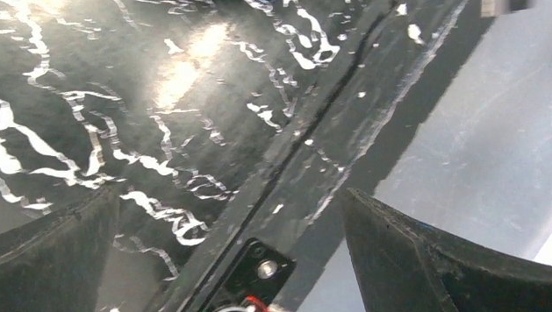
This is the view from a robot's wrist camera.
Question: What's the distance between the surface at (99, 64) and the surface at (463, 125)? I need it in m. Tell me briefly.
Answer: Just about 0.432 metres.

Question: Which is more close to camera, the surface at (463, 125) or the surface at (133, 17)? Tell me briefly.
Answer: The surface at (133, 17) is closer.

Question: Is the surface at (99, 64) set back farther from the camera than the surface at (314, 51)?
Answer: no

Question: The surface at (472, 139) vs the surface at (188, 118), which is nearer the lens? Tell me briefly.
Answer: That would be the surface at (188, 118).

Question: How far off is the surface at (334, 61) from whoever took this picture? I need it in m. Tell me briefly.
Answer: 0.388 metres.

